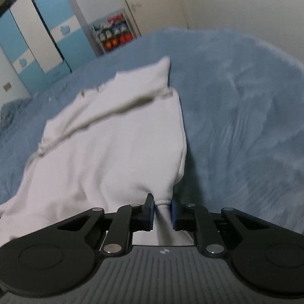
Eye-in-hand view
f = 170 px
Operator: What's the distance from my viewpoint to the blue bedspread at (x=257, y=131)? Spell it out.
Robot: Twenty-four centimetres.
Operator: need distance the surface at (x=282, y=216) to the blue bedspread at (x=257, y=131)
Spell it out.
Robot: Fourteen centimetres.
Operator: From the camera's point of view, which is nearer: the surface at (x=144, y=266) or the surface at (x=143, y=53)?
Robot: The surface at (x=144, y=266).
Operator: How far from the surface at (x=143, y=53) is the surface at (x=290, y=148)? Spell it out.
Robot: Sixty-seven centimetres.
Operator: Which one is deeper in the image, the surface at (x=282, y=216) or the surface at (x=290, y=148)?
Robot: The surface at (x=290, y=148).
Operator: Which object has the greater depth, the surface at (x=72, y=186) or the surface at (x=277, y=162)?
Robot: The surface at (x=72, y=186).
